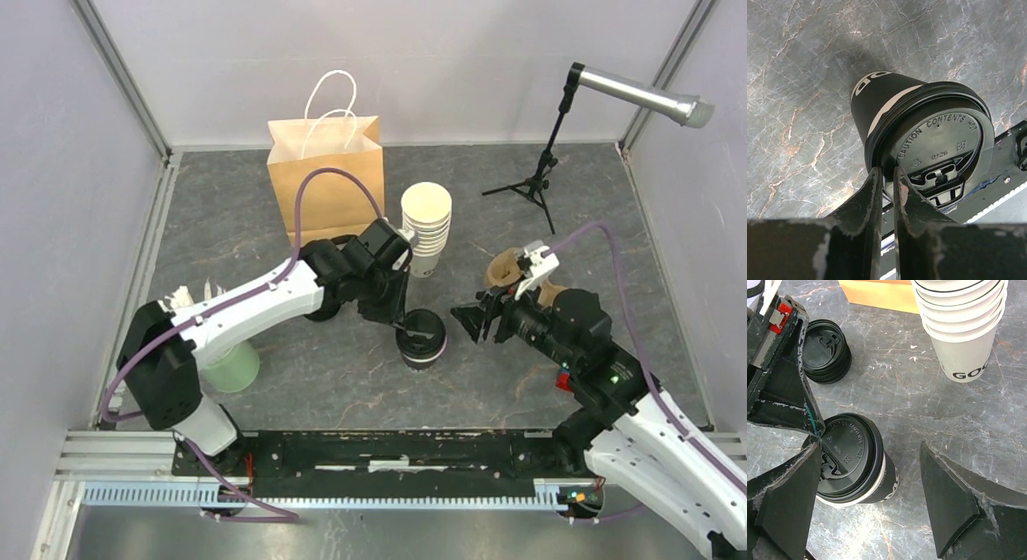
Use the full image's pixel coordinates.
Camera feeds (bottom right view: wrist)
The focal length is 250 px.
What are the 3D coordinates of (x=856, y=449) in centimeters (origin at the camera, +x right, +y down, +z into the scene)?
(-2.9, 2.8, 23.4)

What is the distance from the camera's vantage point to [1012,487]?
0.997 ft

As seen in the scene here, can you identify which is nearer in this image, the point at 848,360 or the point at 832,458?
the point at 832,458

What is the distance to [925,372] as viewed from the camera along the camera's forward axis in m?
0.402

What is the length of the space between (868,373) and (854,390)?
3.9 centimetres

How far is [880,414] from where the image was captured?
39.6 centimetres

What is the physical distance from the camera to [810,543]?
347 mm

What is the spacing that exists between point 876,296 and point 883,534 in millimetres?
404

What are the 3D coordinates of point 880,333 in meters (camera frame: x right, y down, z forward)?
(-0.013, -0.160, 0.465)

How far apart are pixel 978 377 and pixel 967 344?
0.326ft

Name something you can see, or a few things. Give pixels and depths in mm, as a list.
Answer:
- cup [851, 458]: 234 mm

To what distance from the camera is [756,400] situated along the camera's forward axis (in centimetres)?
19.2

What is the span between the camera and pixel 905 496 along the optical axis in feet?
1.099

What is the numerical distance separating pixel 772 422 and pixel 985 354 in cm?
26.1

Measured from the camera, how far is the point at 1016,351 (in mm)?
371

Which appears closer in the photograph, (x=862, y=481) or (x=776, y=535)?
(x=776, y=535)

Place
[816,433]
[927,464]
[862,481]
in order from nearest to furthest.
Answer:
[927,464]
[862,481]
[816,433]

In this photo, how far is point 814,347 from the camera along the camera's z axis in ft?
1.385
